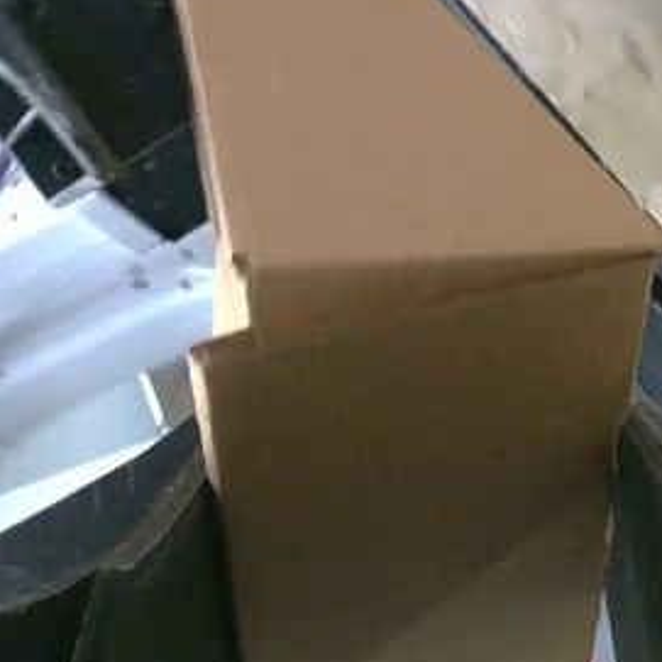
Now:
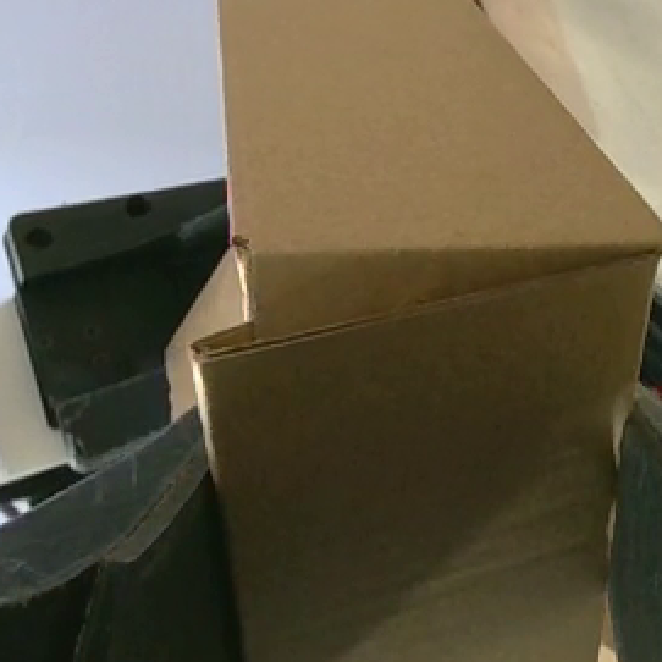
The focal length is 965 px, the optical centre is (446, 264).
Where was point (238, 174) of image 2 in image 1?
moved
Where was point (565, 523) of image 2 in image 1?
on the gripper
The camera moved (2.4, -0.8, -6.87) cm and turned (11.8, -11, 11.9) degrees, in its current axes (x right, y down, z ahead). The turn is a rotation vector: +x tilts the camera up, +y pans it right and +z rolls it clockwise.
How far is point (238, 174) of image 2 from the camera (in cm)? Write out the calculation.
In image 1: it moved, so can't triangulate
Depth ≈ 11.0 cm
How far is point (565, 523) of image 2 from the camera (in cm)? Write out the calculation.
In image 1: it moves with the camera, so can't triangulate
Depth ≈ 8.4 cm
